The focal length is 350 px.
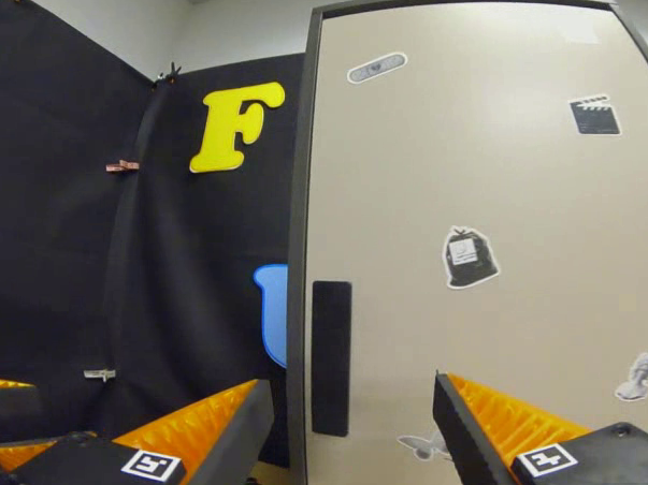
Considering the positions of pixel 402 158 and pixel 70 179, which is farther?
pixel 70 179

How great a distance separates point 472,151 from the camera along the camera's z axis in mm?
251

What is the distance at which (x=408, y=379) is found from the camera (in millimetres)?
249

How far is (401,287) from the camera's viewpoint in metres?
0.262

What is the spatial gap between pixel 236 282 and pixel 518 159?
0.681m

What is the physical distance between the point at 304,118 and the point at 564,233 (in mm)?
265

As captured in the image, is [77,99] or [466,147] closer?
[466,147]

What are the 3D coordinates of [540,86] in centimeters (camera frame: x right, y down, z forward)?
(18.8, -15.4, 22.9)

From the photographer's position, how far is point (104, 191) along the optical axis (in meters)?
0.830

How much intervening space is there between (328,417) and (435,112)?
1.045ft

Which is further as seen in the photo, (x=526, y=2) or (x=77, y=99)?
(x=77, y=99)

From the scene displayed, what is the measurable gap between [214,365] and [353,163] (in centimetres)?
67.7

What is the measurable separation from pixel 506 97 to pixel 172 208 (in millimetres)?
854

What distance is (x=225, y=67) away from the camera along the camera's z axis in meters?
0.962

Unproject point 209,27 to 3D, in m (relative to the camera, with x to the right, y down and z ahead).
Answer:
(-0.542, -1.085, 1.206)

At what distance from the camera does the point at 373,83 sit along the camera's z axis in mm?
297

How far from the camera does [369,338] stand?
266 millimetres

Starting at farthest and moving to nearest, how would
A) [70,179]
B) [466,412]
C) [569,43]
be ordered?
[70,179] → [569,43] → [466,412]

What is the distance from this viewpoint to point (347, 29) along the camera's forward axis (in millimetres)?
320

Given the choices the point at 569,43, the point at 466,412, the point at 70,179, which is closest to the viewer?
the point at 466,412

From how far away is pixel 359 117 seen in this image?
29.8cm

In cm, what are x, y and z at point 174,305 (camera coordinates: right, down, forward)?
(-37.8, 18.3, 80.3)

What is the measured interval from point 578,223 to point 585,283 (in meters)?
0.052
